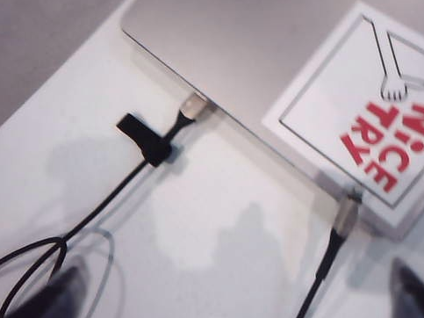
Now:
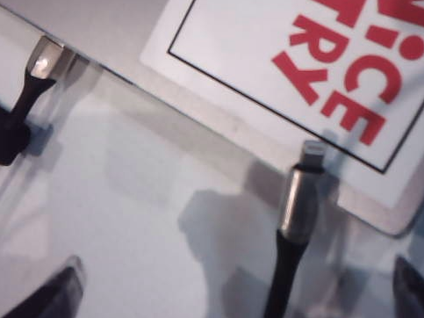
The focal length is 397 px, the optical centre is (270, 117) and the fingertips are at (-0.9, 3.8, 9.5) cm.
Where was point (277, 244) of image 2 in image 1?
[330, 236]
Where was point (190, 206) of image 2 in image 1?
[272, 212]
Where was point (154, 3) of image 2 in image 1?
[275, 91]
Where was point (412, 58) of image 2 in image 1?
[416, 151]
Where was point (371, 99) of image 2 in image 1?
[391, 169]
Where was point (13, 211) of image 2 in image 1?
[148, 195]
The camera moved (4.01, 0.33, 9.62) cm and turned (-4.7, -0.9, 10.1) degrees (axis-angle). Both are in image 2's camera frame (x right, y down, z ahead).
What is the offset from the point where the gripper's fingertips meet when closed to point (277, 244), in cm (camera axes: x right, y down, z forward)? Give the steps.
Match in image 1: (330, 236)
Lens distortion: small
Without the rotation = (330, 236) rotated by (4.7, 0.9, -10.1) degrees = (352, 189)
Disparity in x = 352 - 277 = 75 px
Pixels from centre = 352 - 270 = 82 px
Depth = (focal length * move right - pixels from centre * move ahead) / disparity = (397 * 4.01 - 82 * 9.62) / 75 = (1591.97 - 788.84) / 75 = 803.13 / 75 = 10.7 cm
Right of the camera = (x - centre x) * depth / focal length = (277 - 270) * 10.7 / 397 = 0.2 cm
Down from the camera = (y - centre y) * depth / focal length = (244 - 117) * 10.7 / 397 = 3.4 cm
From the fingertips = (right, down, depth) - fingertips = (0.2, 3.4, 10.7) - (-0.9, 3.8, 9.5) = (1.1, -0.4, 1.2) cm
Between the fingers? maybe
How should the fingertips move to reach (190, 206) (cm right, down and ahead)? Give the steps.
Match in image 1: (272, 212)
Lens distortion: small
Without the rotation = (272, 212) rotated by (4.7, 0.9, -10.1) degrees = (292, 176)
Disparity in x = 292 - 190 = 102 px
Pixels from centre = 292 - 270 = 22 px
Depth = (focal length * move right - pixels from centre * move ahead) / disparity = (397 * 4.01 - 22 * 9.62) / 102 = (1591.97 - 211.64) / 102 = 1380.33 / 102 = 13.5 cm
Right of the camera = (x - centre x) * depth / focal length = (190 - 270) * 13.5 / 397 = -2.7 cm
Down from the camera = (y - centre y) * depth / focal length = (206 - 117) * 13.5 / 397 = 3.0 cm
From the fingertips = (right, down, depth) - fingertips = (-2.7, 3.0, 13.5) - (-0.9, 3.8, 9.5) = (-1.8, -0.8, 4.0) cm
Between the fingers? no
